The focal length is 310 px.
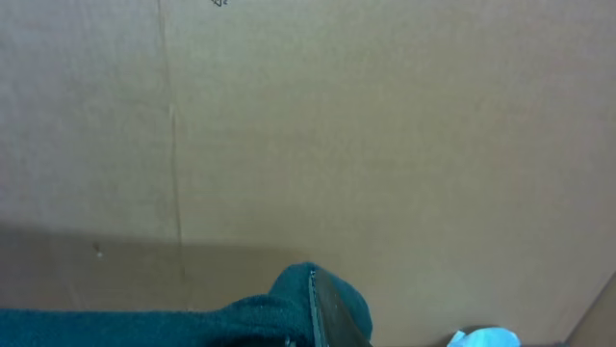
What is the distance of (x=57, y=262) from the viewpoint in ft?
1.244

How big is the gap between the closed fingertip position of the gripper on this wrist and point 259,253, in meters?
0.324

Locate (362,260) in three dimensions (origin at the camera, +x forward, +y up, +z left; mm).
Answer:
(426, -121, -78)

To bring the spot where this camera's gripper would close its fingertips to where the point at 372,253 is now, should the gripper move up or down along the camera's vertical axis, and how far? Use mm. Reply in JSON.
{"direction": "down", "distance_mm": 74}

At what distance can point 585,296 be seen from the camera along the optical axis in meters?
0.504

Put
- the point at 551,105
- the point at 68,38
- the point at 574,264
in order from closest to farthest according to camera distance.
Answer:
the point at 68,38, the point at 551,105, the point at 574,264

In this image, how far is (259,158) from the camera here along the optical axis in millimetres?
341

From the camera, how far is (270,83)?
30.2 centimetres

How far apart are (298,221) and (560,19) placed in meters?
0.339

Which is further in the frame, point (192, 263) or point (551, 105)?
point (192, 263)

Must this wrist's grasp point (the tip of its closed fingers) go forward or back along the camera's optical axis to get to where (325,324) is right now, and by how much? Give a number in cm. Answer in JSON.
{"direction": "back", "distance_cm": 3.4}

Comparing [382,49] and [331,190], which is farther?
[331,190]

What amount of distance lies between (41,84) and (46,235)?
0.184 m

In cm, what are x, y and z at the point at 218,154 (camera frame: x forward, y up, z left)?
(33.3, 1.8, 9.3)

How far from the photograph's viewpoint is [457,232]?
41.7cm

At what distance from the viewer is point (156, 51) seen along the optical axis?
0.909 ft

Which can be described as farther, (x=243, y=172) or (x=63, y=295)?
(x=63, y=295)

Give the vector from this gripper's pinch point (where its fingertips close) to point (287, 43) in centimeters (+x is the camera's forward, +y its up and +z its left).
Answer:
(19.2, 15.2, 1.6)

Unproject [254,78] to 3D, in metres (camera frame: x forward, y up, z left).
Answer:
(0.298, 0.089, 0.048)

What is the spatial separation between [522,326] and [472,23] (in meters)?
0.514

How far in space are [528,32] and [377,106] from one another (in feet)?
0.524

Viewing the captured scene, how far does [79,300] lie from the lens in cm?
41.5

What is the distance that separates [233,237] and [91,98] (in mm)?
211

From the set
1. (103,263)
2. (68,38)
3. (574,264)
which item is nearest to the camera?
(68,38)

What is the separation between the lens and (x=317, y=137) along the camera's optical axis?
0.334 m

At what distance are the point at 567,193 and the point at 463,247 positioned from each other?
146 mm

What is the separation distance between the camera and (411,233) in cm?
41.1
